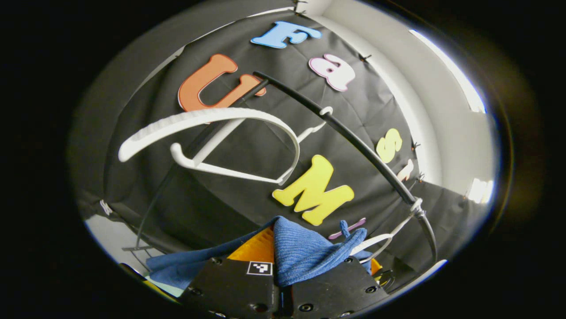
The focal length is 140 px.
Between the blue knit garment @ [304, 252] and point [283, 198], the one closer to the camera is the blue knit garment @ [304, 252].
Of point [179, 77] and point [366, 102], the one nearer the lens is point [179, 77].
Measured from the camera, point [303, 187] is 510 mm away.
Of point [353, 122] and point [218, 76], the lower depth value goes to point [218, 76].
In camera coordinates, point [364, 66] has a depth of 488 mm.
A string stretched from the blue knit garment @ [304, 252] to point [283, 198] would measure 437 mm.
